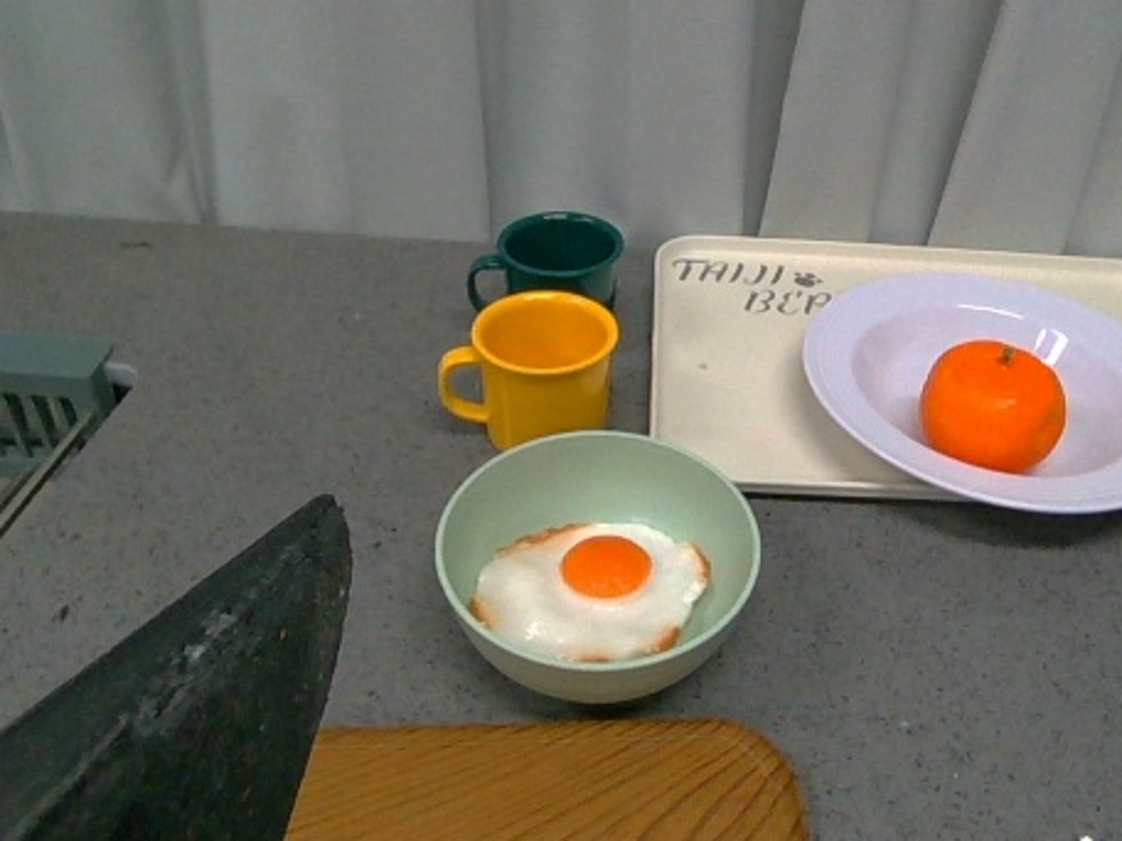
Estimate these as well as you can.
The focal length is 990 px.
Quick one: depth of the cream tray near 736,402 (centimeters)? Looks like 58.7 centimeters.
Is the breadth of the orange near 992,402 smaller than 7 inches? yes
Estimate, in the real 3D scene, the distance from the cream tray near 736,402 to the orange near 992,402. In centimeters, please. I get 14.9 centimeters.
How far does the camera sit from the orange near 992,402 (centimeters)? It's 51.1 centimeters away.
